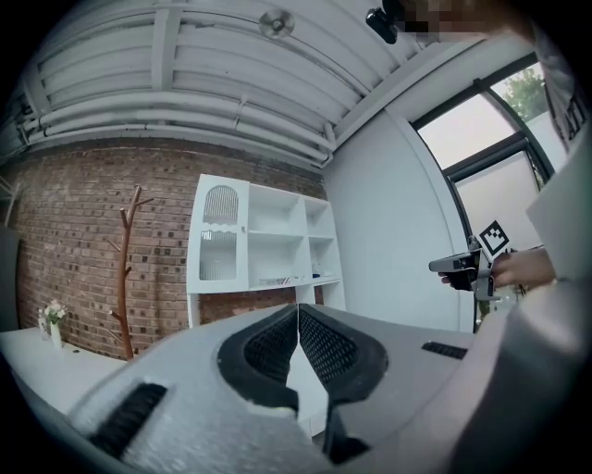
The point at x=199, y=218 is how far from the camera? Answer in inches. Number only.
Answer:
24.5
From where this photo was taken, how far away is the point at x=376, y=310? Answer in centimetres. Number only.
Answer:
102.1
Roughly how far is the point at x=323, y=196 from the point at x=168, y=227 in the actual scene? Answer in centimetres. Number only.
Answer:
156.0
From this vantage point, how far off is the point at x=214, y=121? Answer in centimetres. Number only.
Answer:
84.8
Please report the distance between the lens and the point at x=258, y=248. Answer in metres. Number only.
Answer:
0.993
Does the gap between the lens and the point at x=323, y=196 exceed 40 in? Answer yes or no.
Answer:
Yes
